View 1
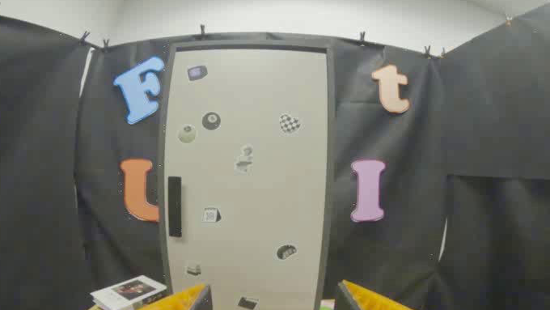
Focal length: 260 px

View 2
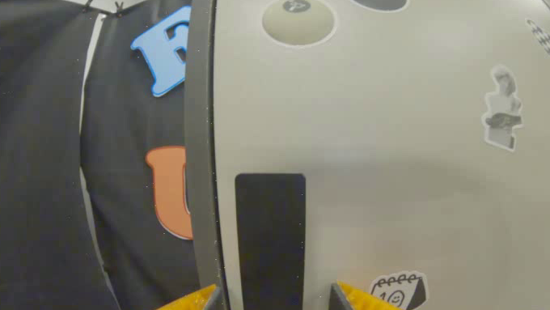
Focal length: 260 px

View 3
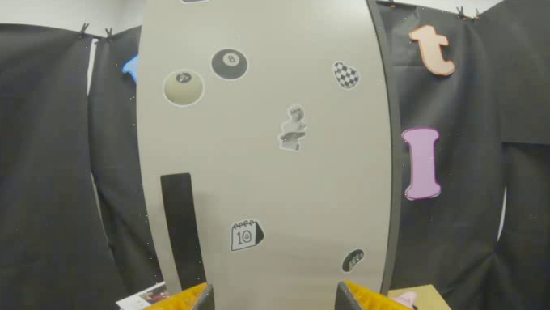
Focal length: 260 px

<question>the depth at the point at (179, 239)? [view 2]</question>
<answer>69.7 centimetres</answer>
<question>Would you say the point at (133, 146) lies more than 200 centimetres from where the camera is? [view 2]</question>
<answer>no</answer>
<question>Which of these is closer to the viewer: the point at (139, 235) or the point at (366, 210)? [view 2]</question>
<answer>the point at (366, 210)</answer>
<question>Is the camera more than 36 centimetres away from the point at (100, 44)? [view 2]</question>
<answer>yes</answer>
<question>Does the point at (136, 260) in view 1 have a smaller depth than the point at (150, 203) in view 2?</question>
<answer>no</answer>
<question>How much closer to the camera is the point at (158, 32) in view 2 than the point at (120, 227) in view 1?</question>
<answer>22.7 centimetres</answer>
